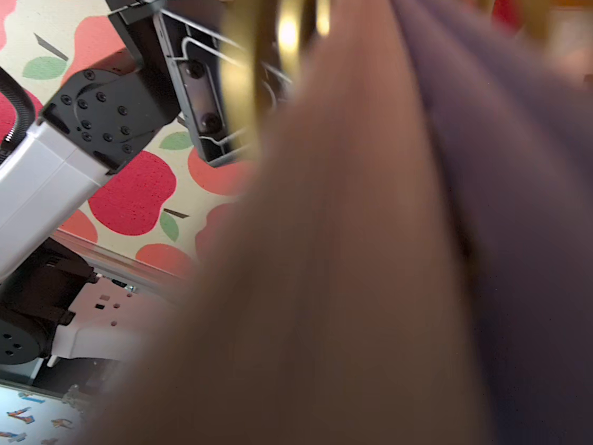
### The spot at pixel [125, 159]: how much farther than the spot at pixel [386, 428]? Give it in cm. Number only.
21.9

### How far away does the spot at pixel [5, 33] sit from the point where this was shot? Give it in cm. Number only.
58.5

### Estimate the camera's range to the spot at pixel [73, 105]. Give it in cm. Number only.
24.8

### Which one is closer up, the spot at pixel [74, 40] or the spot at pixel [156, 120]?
spot at pixel [156, 120]

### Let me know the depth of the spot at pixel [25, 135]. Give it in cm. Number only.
27.0

